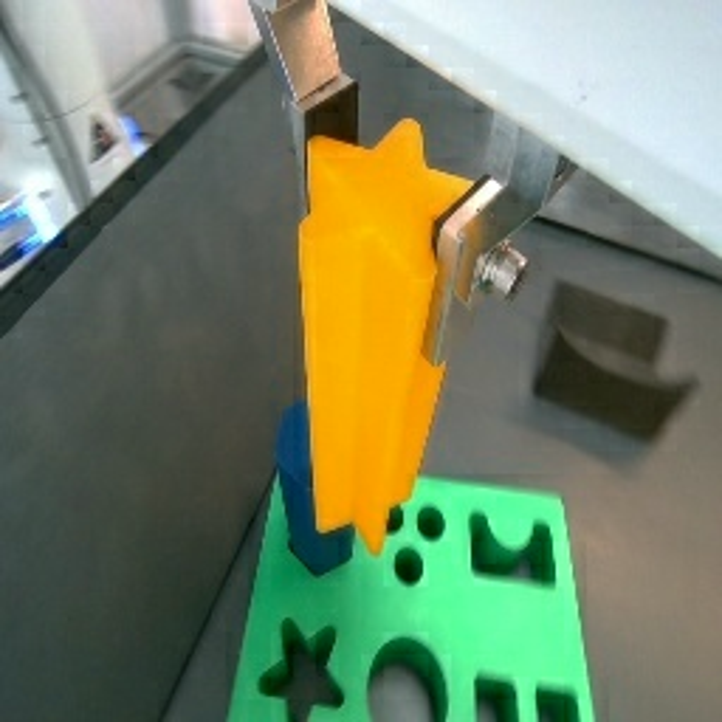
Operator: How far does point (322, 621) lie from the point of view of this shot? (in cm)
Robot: approximately 30.5 cm
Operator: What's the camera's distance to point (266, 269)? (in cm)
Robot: approximately 43.4 cm
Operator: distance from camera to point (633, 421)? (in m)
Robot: approximately 0.426 m
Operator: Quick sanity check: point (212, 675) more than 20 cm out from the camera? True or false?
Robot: true
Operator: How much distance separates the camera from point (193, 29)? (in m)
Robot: approximately 0.928 m
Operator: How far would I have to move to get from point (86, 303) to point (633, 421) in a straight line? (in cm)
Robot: approximately 48.4 cm
